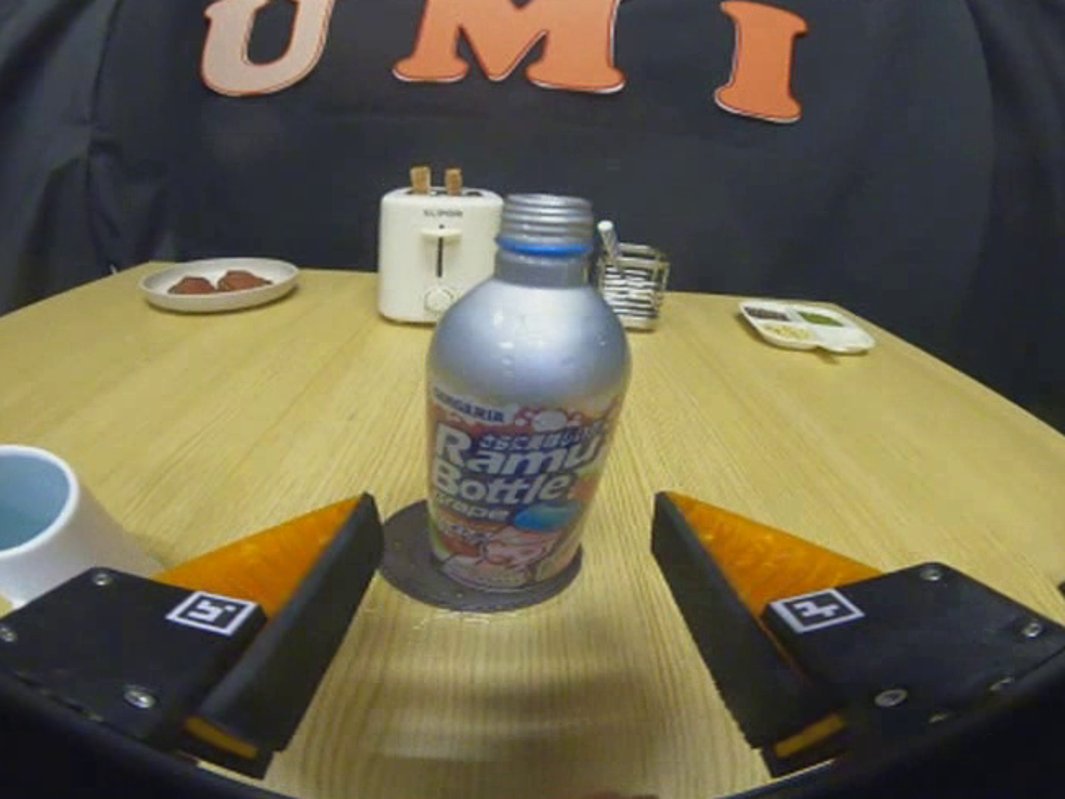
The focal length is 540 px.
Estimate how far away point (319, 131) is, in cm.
69.6
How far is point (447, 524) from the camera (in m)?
0.179
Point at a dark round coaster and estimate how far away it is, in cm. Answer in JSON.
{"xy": [411, 567], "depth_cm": 20.5}
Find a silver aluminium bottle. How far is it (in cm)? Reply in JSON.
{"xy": [529, 403], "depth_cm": 14.3}
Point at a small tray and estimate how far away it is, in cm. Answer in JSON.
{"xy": [804, 328], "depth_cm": 53.0}
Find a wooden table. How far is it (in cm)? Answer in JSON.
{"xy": [833, 451], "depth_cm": 31.1}
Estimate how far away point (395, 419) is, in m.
0.348
